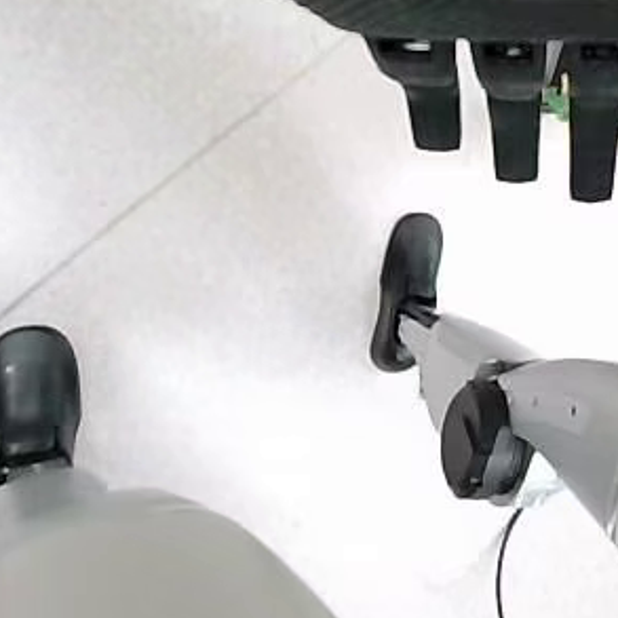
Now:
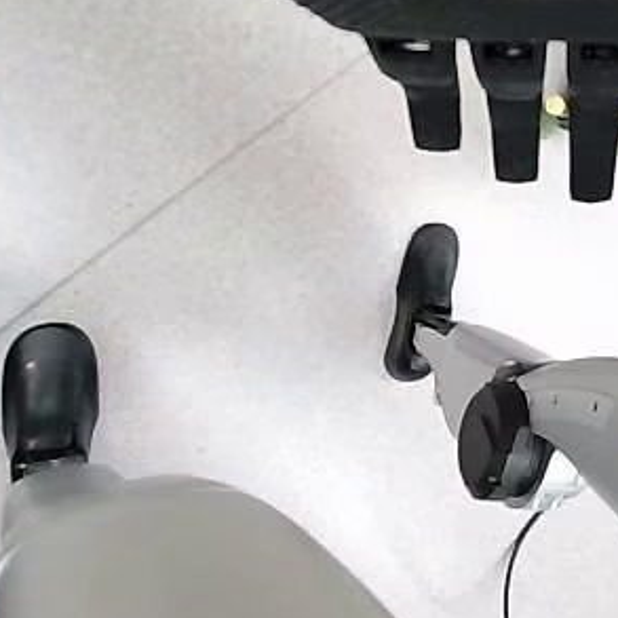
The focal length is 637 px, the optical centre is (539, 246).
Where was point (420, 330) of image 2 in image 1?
[405, 321]
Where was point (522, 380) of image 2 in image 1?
[503, 379]
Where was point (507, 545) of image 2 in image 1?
[498, 530]
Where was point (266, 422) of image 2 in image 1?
[252, 418]
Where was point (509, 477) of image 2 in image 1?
[491, 477]
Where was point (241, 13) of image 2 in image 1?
[213, 5]
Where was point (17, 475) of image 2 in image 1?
[1, 480]
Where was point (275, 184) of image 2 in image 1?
[252, 178]
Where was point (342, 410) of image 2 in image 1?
[329, 403]
